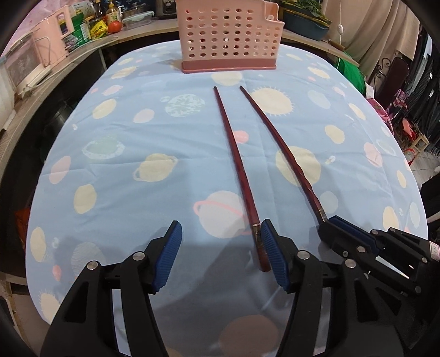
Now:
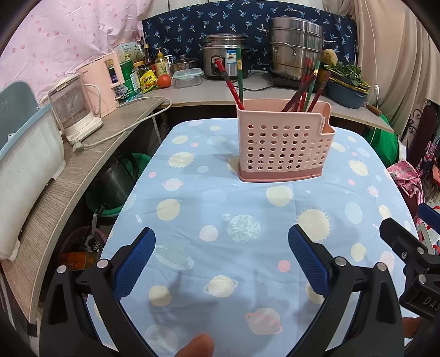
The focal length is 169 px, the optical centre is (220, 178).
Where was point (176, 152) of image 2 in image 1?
[120, 69]
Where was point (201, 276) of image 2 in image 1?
[132, 160]
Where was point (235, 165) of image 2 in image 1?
[178, 64]
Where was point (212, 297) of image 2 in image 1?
[145, 183]
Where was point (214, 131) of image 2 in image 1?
[160, 49]
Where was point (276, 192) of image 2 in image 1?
[222, 74]
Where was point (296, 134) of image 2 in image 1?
[238, 17]
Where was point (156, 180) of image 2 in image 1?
[97, 93]
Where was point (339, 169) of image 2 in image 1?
[296, 68]
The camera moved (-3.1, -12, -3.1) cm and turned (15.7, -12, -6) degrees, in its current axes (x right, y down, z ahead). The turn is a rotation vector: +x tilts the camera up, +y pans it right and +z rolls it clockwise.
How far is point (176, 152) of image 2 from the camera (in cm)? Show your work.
Same point in image 1: (120, 69)
Lens distortion: too large to triangulate
Depth ≈ 41.9 cm
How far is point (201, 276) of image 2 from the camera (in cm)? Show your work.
Same point in image 1: (132, 160)
Lens distortion: too large to triangulate
Depth ≈ 21.0 cm
